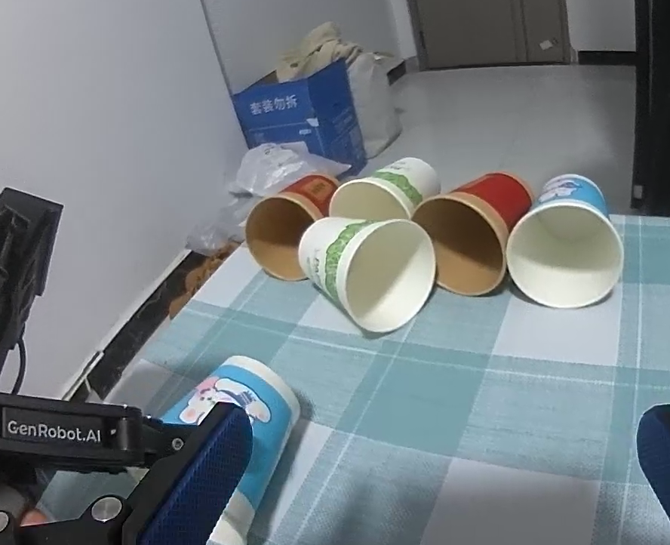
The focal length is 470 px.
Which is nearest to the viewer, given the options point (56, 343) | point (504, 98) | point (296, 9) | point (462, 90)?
point (56, 343)

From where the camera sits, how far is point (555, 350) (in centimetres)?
23.8

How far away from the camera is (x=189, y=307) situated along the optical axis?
383 mm

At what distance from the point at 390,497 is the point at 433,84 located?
7.337 feet

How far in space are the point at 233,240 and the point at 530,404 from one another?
102.0cm

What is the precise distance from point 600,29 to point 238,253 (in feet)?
7.46

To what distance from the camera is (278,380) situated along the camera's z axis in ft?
0.76

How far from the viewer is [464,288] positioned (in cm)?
30.2

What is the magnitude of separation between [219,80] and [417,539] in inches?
53.54

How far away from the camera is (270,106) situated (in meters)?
1.29

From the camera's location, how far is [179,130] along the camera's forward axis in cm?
119.1

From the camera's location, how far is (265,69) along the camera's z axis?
148.0cm

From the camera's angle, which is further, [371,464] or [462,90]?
[462,90]

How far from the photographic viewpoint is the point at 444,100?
1.91 meters

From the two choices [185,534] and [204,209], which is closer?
[185,534]

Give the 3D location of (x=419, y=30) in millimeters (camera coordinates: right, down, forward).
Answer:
(405, -1340, 2299)

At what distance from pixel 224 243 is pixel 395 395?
98.0cm

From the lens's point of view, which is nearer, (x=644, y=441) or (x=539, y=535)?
(x=644, y=441)

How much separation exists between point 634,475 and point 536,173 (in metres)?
1.19

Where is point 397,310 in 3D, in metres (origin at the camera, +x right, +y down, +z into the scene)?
(0.040, 0.025, 0.300)

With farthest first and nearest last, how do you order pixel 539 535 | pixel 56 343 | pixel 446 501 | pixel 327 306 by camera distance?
1. pixel 56 343
2. pixel 327 306
3. pixel 446 501
4. pixel 539 535

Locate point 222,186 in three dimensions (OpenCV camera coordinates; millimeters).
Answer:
(-344, -252, 1348)

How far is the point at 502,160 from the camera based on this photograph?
4.335ft
